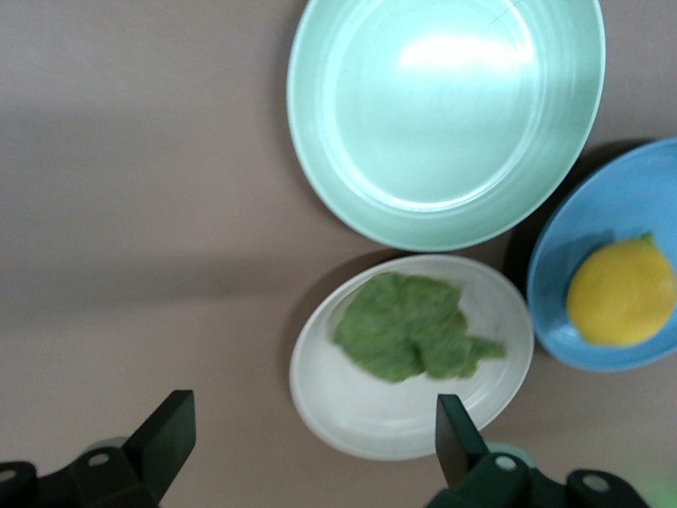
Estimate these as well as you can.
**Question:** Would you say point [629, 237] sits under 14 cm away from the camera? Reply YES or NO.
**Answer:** NO

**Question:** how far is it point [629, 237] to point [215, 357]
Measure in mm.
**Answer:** It's about 346 mm.

